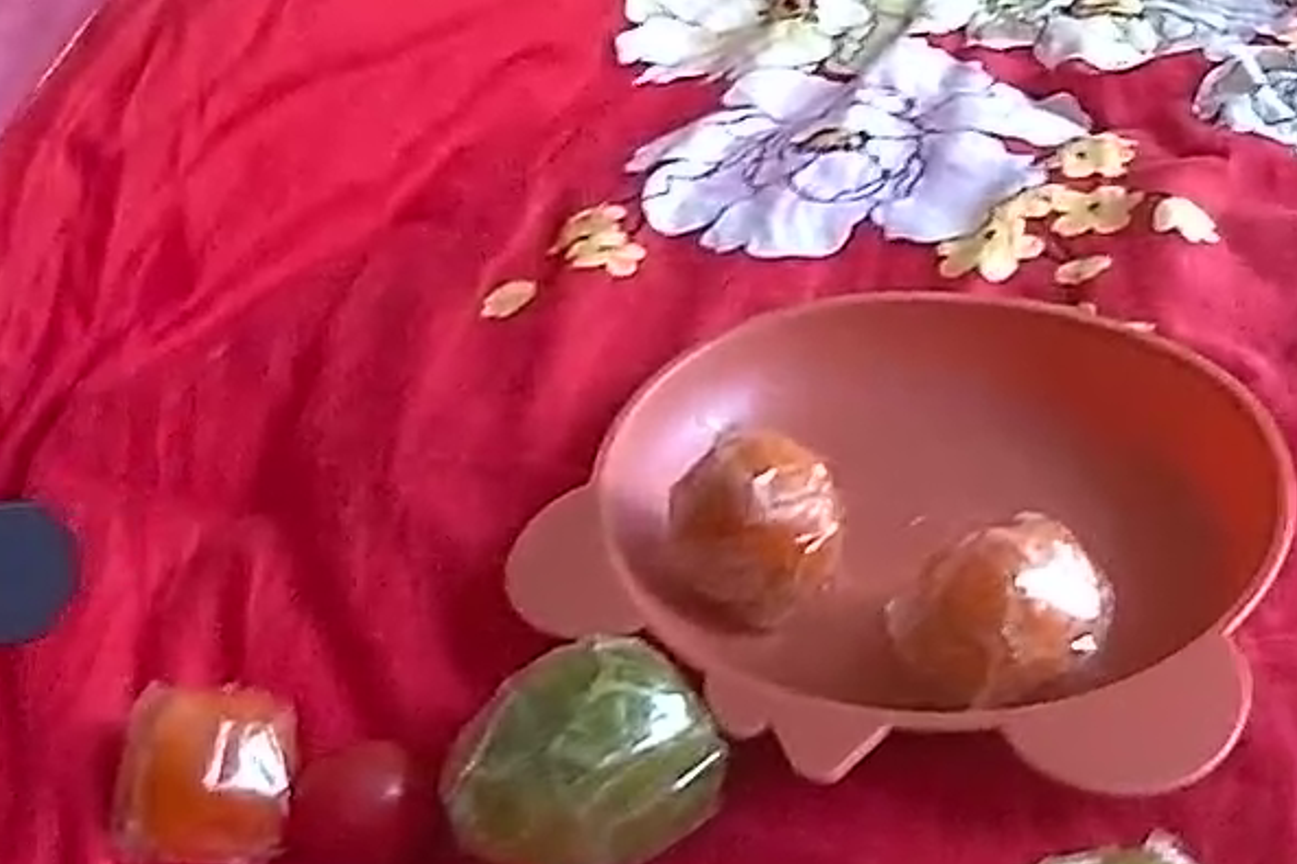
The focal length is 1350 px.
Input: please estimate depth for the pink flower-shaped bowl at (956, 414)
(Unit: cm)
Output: about 32.4 centimetres
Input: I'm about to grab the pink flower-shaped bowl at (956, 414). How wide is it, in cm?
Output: about 16.5 centimetres
